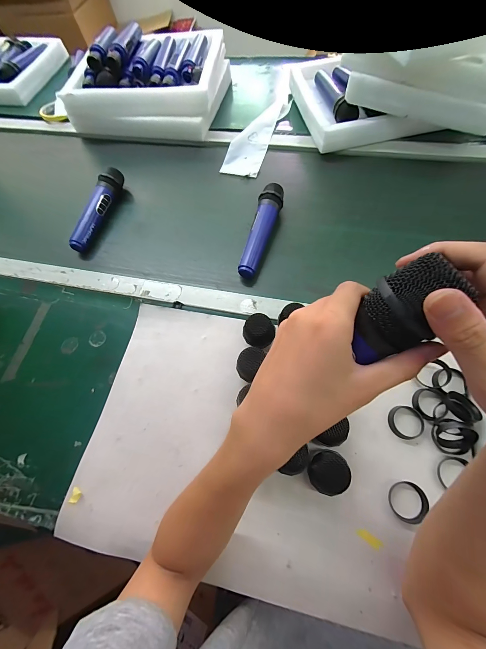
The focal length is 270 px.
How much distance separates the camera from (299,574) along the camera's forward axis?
311 millimetres

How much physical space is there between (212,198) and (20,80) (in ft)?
2.452

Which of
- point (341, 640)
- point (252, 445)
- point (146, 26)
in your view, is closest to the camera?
point (252, 445)

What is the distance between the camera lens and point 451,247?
162 mm

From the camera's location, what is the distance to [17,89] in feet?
2.550

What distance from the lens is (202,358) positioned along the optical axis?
0.431 metres

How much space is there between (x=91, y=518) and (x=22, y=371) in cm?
27.2

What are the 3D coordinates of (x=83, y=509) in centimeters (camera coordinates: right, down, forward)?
(-20.9, 24.2, 35.0)

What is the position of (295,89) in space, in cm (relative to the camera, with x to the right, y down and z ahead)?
(13.1, -58.5, 67.5)

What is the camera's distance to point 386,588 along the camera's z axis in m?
0.299

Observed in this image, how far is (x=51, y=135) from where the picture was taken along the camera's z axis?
827 millimetres

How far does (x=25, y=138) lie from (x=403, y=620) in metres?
1.307

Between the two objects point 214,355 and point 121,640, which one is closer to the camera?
point 121,640

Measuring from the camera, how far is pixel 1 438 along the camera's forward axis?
16.44 inches

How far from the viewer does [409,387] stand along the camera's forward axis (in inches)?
14.94

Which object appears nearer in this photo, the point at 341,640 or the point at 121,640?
the point at 121,640

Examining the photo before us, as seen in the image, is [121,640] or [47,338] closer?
[121,640]

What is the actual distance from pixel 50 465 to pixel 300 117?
0.885 m

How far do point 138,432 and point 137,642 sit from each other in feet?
0.721

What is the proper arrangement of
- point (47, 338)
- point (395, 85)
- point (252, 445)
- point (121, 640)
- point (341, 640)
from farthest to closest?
point (395, 85)
point (47, 338)
point (341, 640)
point (121, 640)
point (252, 445)

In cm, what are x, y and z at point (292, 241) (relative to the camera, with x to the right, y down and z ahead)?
(9.8, -16.3, 52.6)

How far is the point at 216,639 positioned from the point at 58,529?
23.4 centimetres

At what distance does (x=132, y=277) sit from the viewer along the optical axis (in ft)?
1.673
